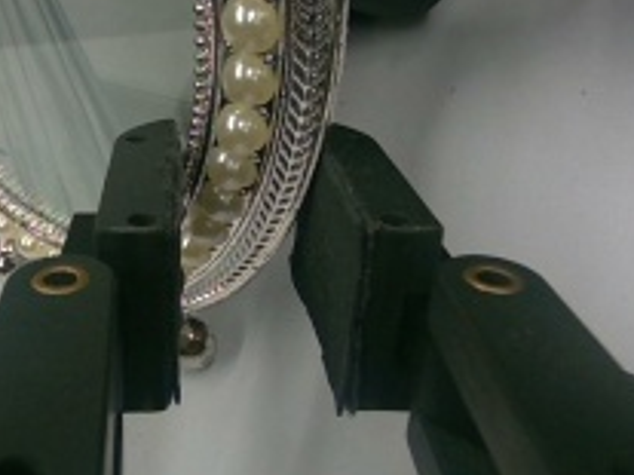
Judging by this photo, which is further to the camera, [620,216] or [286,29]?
[620,216]

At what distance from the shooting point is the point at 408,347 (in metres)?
0.09

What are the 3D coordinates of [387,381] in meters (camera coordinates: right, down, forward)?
(0.009, 0.018, 0.089)

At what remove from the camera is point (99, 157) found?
132 millimetres

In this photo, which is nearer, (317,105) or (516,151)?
(317,105)

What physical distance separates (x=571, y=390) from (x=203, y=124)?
2.28 inches

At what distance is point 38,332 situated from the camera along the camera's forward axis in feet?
0.21

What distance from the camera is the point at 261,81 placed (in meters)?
0.09

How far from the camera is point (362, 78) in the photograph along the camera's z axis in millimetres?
172

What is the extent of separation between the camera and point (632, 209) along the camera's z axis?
14.4cm

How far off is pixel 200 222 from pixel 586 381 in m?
0.06

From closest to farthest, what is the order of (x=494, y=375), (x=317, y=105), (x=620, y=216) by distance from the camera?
(x=494, y=375), (x=317, y=105), (x=620, y=216)

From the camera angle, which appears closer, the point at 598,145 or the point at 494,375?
the point at 494,375

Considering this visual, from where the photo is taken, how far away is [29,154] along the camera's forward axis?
0.14 m

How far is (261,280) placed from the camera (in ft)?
0.50

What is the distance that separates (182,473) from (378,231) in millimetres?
84

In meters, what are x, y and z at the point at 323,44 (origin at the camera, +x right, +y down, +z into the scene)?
(0.001, -0.024, 0.084)

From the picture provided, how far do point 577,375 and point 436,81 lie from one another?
0.368 feet

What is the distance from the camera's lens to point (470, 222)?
0.492 ft

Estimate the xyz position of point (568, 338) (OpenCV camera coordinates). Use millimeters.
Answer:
(24, 10, 72)

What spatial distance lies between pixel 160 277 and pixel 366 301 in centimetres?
2.5

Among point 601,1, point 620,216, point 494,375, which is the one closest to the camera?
point 494,375

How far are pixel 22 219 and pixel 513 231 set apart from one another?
111 millimetres
